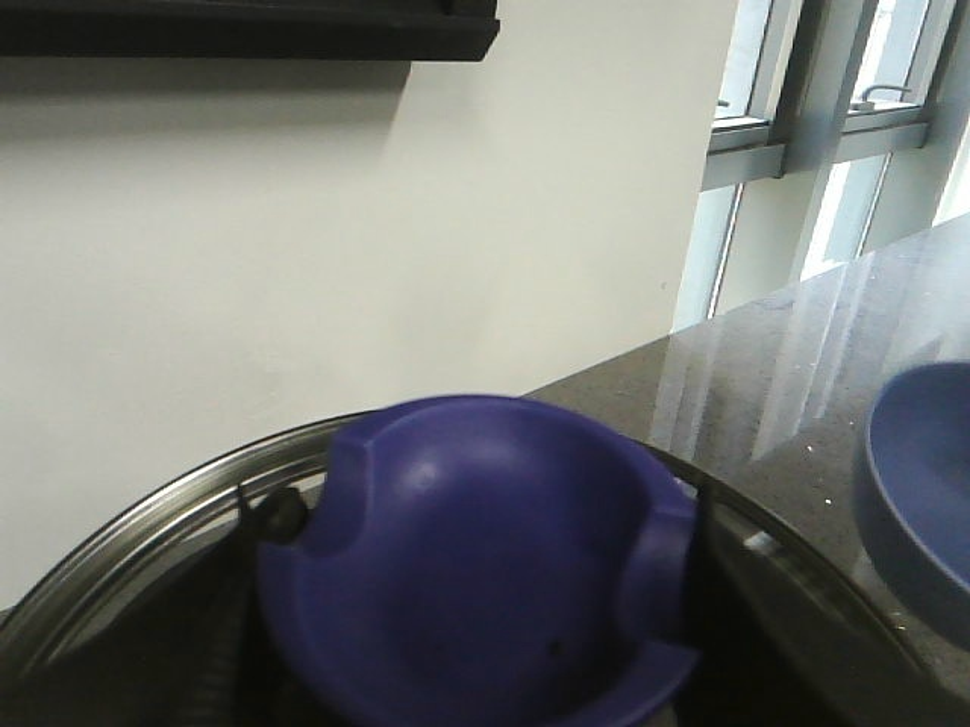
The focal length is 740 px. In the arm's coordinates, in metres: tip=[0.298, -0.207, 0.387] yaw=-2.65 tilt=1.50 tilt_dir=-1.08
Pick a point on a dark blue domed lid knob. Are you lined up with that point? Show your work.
Dark blue domed lid knob: at (478, 568)
Spot straight below the gripper: (483, 545)
Gap right in the image ≈ -0.001 m
Gap up in the image ≈ -0.010 m
Image right, in the arm's axes = (cos(yaw), sin(yaw)) = (cos(-2.65), sin(-2.65)) = (-0.882, -0.472)
Image up, in the arm's axes = (-sin(yaw), cos(yaw)) = (0.472, -0.882)
Move = gap right × image right + gap up × image up = -0.001 × (-0.882, -0.472) + (-0.010) × (0.472, -0.882) = (-0.004, 0.009) m
New position = tip + move = (0.298, -0.207) + (-0.004, 0.009) = (0.294, -0.198) m
Distance to move = √((-0.004)² + 0.009²) = 0.010 m
Lined up (within 0.02 m)? 0.010 < 0.02, so yes
